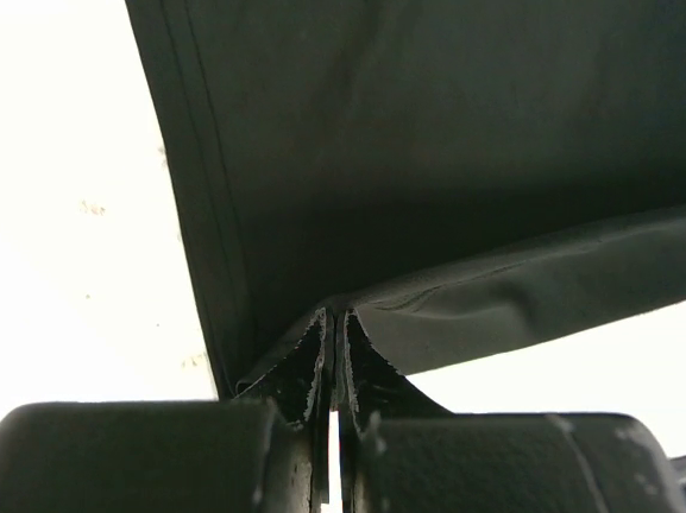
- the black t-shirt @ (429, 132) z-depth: 0.181 m
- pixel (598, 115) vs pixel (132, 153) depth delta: 0.055 m
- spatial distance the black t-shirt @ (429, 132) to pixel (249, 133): 0.069 m
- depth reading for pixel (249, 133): 0.159 m
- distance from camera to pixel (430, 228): 0.201 m
